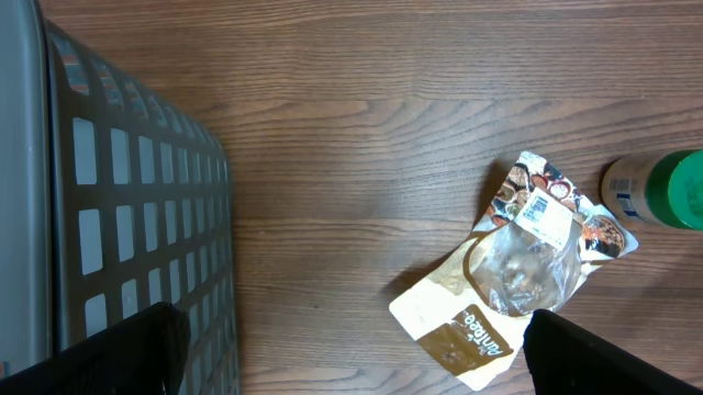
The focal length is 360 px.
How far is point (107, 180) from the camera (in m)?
0.140
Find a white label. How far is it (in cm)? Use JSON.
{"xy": [545, 218], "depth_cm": 31.9}
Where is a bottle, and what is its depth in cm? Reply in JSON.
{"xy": [653, 181], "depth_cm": 29.2}
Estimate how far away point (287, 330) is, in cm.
38.5
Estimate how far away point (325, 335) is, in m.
0.383
